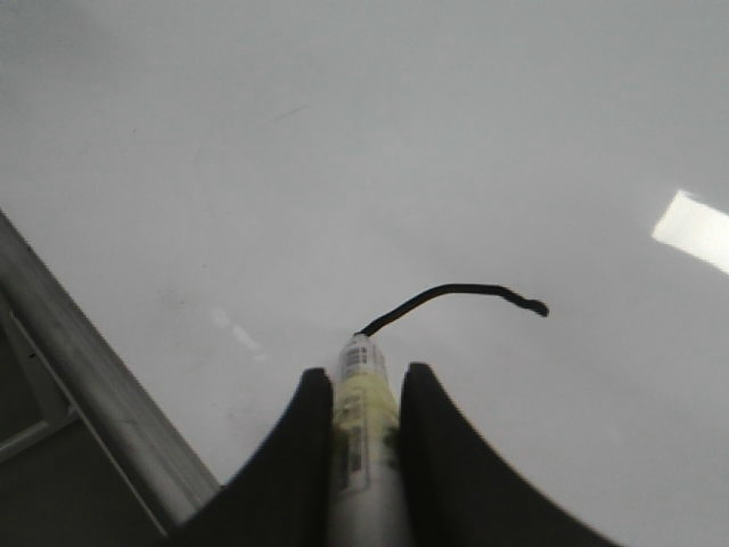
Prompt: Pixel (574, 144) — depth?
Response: Roughly 19.0 centimetres.

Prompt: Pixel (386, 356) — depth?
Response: Roughly 19.2 centimetres.

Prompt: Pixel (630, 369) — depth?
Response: Roughly 16.8 centimetres.

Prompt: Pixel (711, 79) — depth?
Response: Roughly 18.2 centimetres.

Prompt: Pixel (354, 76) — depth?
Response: Roughly 22.5 centimetres.

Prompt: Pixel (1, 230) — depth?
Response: Roughly 26.3 centimetres.

